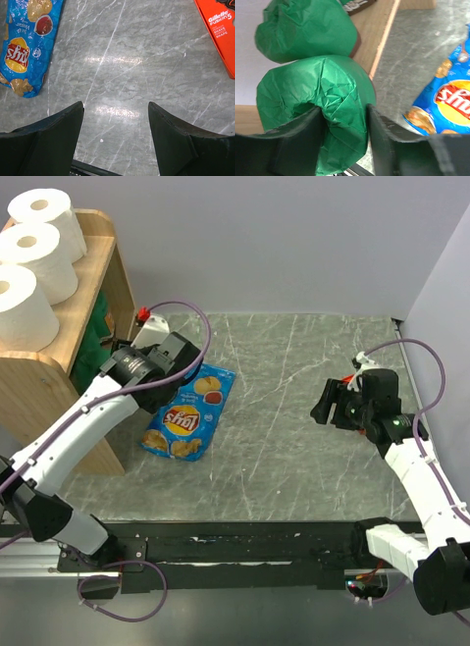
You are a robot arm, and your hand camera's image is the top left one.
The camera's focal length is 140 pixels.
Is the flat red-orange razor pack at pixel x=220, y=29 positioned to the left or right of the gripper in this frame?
Pretty sure it's right.
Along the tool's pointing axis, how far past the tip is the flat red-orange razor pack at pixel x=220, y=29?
It's 14.3 cm.
